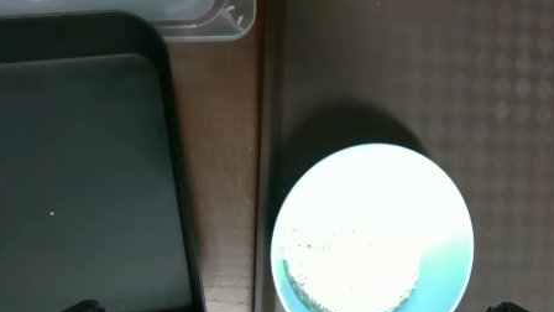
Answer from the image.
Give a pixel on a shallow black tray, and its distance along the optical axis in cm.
<34, 171>, 24 centimetres
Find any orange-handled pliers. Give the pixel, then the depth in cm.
not found
